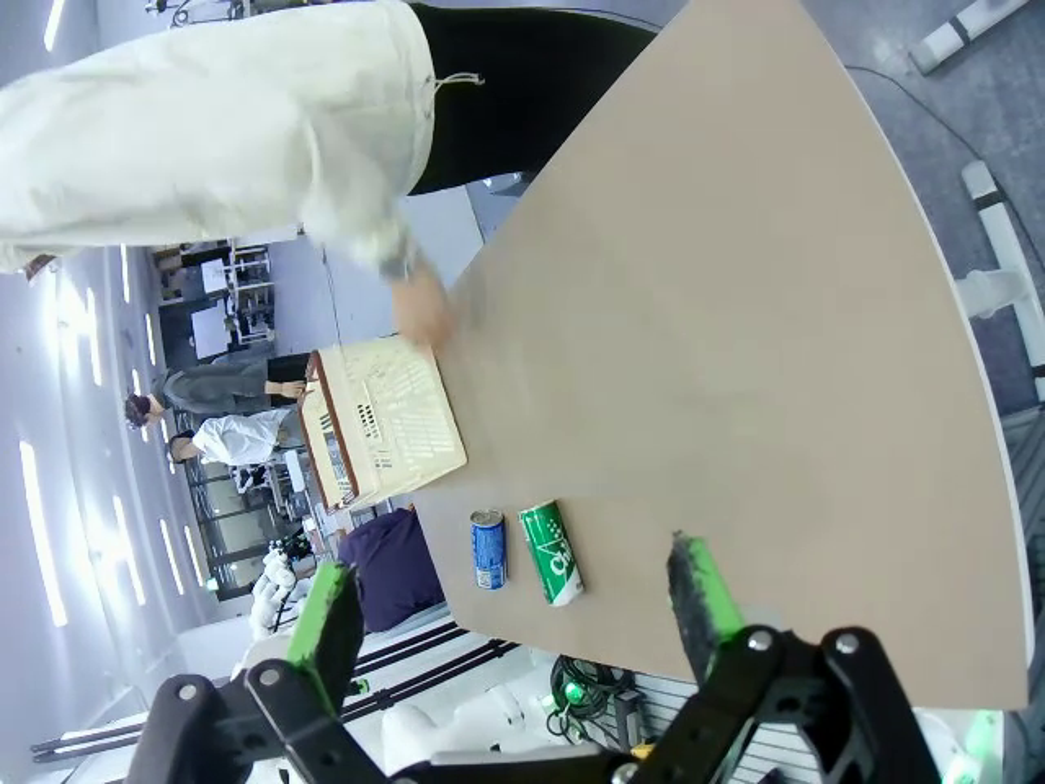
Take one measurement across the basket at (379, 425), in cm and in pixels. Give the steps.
Actual size ≈ 26.5 cm
Edge pixels: (354, 343), (399, 494)
Size in pixels = √((399 − 354)² + (494 − 343)²) = 158 px
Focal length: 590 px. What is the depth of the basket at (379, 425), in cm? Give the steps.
Distance = focal length × actual size ÷ size in pixels = 590 × 26.5 ÷ 158 = 99.0 cm
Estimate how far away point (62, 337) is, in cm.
390.5
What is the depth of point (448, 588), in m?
1.275
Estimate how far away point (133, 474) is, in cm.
509.1
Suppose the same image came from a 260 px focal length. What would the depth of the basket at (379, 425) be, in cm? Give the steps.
Distance = focal length × actual size ÷ size in pixels = 260 × 26.5 ÷ 158 = 43.6 cm
